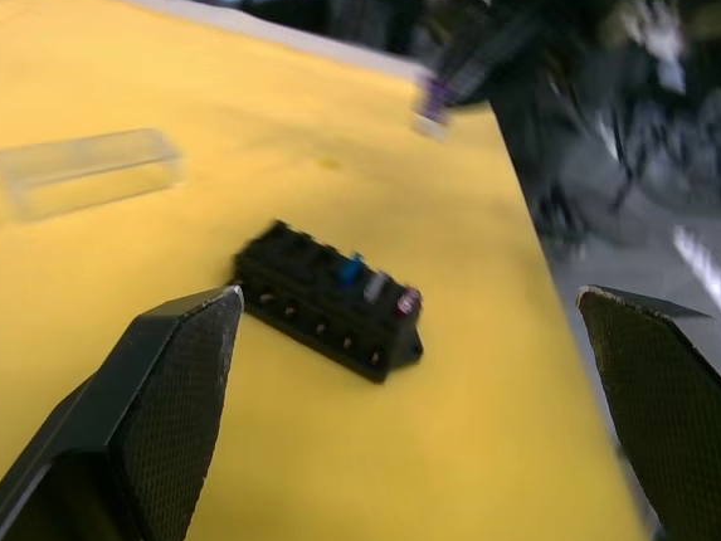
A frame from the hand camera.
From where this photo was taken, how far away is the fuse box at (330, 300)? 22.1 cm.
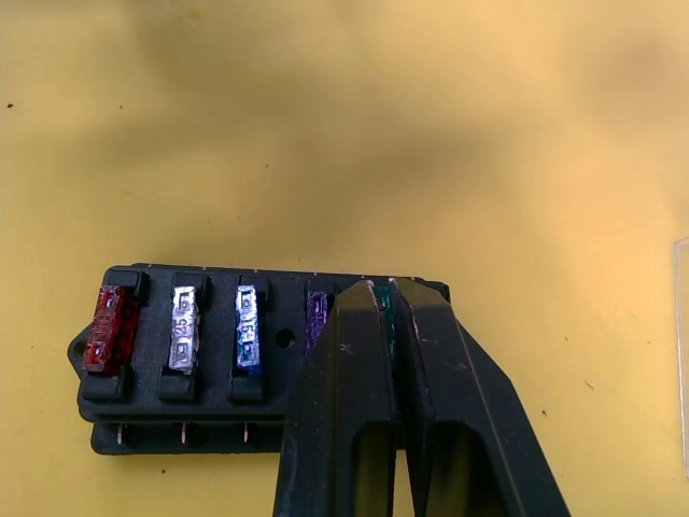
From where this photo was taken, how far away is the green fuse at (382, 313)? 7.8 cm.
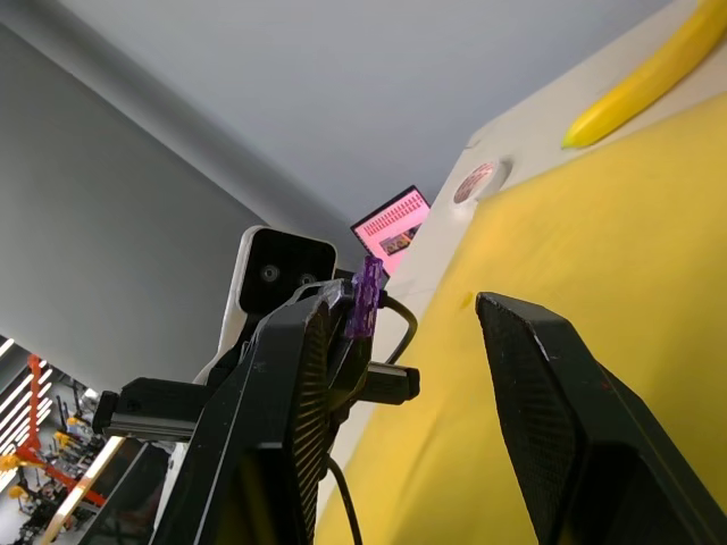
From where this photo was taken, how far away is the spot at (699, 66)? 41.8 cm.
